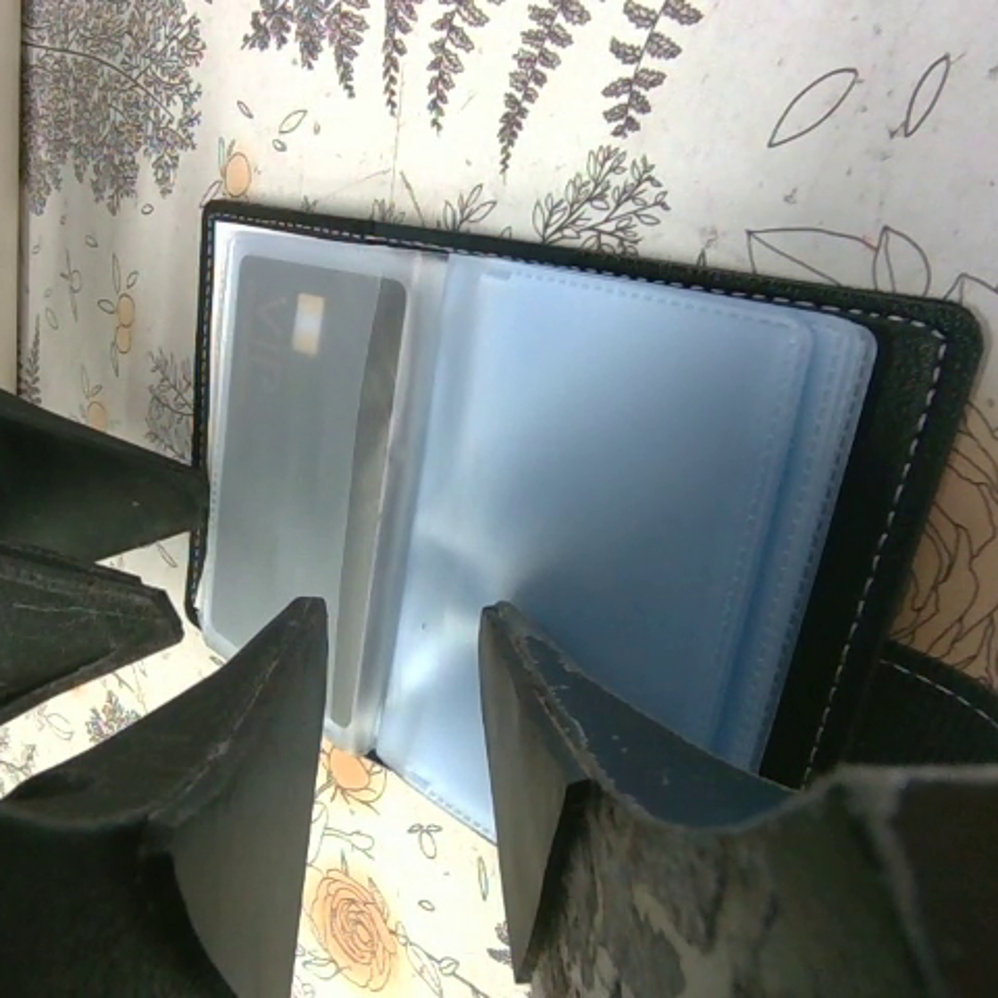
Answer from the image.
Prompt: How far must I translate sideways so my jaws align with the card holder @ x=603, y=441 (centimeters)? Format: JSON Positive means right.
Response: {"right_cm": 2.9}

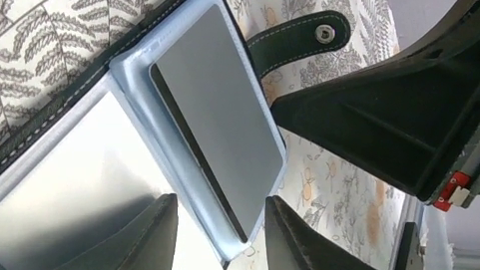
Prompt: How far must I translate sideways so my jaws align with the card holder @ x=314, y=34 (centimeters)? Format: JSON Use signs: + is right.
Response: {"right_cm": 4.3}

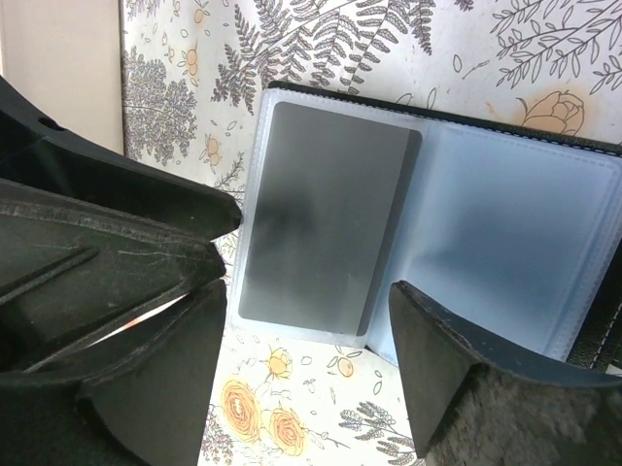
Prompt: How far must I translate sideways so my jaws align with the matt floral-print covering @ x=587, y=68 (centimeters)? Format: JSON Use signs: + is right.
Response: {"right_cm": 8.5}

